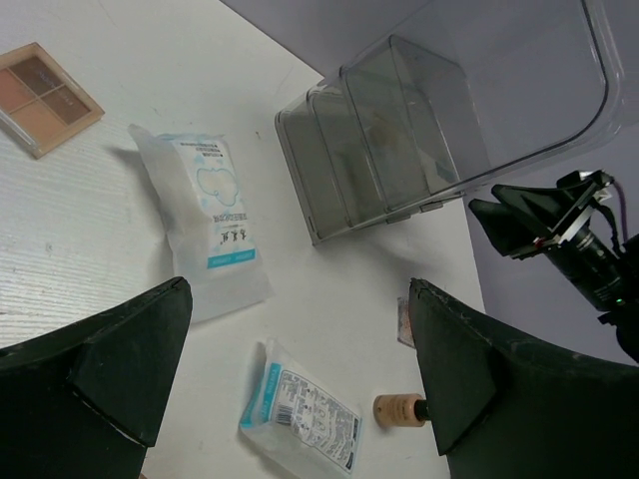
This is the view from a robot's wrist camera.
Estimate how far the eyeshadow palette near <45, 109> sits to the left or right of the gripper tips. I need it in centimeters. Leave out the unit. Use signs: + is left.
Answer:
+19.7
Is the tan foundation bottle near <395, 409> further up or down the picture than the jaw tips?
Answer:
down
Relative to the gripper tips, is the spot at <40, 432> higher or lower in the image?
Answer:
lower
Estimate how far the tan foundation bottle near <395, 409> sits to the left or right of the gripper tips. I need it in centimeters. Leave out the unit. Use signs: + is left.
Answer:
-10.2
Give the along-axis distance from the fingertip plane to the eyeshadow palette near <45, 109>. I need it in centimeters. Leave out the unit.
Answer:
18.0
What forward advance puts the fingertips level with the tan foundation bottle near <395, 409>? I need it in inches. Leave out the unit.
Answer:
2.2
